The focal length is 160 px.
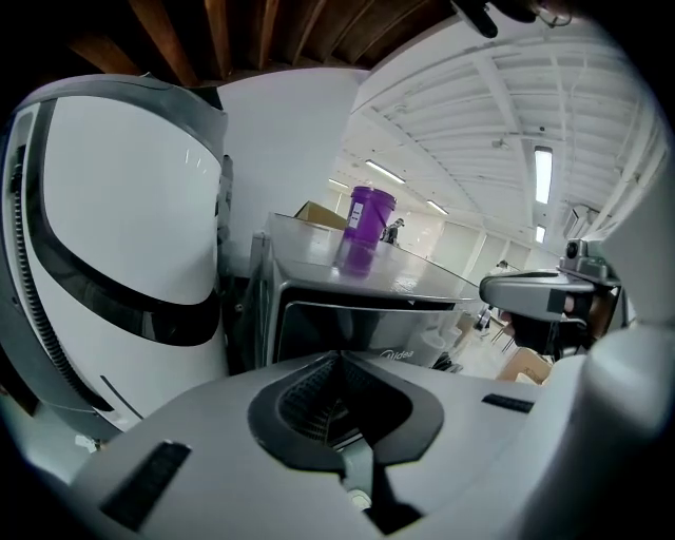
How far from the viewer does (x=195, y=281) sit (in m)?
0.245

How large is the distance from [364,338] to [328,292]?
2.03 inches

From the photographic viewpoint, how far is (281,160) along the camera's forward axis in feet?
3.797

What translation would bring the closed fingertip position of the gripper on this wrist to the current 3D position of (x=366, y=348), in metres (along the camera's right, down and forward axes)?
(0.018, 0.015, 0.021)

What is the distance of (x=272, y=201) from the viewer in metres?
1.311

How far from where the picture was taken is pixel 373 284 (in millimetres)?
138

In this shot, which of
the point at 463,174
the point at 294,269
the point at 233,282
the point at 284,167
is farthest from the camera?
the point at 463,174

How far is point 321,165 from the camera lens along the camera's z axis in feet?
4.363

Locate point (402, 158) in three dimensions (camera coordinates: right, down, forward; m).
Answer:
(1.350, -2.333, 2.780)

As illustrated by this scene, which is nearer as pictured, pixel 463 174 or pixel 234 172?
pixel 234 172

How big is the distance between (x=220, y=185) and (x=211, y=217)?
69.0 centimetres

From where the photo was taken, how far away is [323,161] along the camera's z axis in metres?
1.323

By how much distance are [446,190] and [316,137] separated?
3733 mm

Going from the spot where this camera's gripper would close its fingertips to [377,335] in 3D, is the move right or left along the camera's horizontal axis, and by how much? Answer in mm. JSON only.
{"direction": "right", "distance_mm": 27}

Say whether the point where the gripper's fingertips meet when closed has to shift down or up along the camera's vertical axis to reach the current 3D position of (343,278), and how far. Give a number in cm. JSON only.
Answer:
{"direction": "up", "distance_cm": 4.6}

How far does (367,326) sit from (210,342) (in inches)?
15.47

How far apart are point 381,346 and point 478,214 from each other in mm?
5851

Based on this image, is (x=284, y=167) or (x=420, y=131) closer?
(x=284, y=167)

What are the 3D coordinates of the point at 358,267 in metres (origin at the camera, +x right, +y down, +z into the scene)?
(0.022, -0.003, 0.166)

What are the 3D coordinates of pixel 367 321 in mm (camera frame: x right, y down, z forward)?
(24, 41, 124)

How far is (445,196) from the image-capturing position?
3.759 metres

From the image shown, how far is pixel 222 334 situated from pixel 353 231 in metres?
0.555

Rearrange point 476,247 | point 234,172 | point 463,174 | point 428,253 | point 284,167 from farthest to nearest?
point 428,253 → point 476,247 → point 463,174 → point 284,167 → point 234,172

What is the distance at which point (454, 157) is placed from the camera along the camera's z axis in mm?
2053

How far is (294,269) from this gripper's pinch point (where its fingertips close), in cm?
6.9

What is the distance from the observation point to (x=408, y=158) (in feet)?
8.760

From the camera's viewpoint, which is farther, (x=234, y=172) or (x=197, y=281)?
(x=234, y=172)
